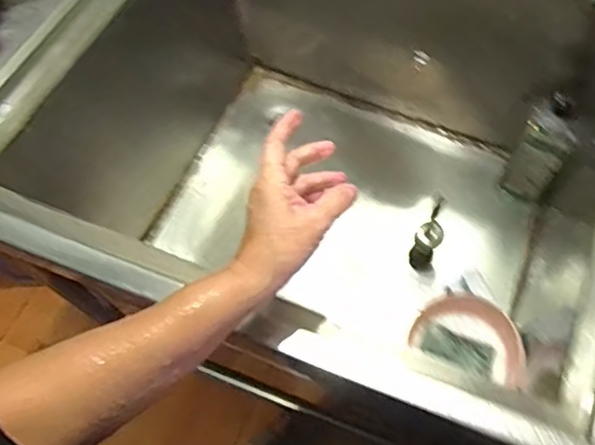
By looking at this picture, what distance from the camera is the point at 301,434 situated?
1.231 meters

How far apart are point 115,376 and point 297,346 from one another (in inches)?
6.24

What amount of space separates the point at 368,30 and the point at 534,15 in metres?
0.294

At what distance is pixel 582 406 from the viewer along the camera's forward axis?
0.486 m

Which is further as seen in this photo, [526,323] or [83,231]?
[526,323]

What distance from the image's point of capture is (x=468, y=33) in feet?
3.193

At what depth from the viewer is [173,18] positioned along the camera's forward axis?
0.867 meters

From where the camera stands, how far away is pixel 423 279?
0.926 meters

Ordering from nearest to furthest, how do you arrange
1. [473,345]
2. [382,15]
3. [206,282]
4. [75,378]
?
[75,378] < [206,282] < [473,345] < [382,15]

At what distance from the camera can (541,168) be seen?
3.013 ft

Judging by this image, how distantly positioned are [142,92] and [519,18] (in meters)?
0.619

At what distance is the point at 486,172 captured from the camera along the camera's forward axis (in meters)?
1.006

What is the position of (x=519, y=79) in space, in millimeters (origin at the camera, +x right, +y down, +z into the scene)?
(394, -254, 980)

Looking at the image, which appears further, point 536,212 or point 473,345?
point 536,212

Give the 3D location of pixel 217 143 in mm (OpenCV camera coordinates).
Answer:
(-136, -142, 1063)

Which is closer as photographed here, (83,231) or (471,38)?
(83,231)

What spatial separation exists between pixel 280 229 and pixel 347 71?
743 mm

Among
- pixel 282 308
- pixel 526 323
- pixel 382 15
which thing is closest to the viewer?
pixel 282 308

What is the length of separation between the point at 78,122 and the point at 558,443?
2.260 feet

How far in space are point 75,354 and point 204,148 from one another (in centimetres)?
69.3

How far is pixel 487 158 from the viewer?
3.332ft

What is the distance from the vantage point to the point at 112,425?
0.432m

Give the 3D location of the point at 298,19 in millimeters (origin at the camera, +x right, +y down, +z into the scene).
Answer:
(6, -363, 1036)
